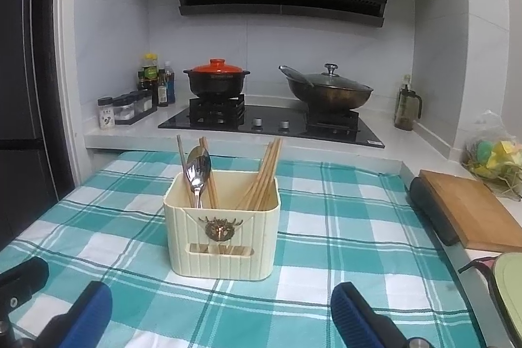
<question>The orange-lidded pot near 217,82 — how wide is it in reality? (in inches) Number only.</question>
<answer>8.2</answer>
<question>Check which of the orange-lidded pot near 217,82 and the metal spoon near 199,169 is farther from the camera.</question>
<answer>orange-lidded pot</answer>
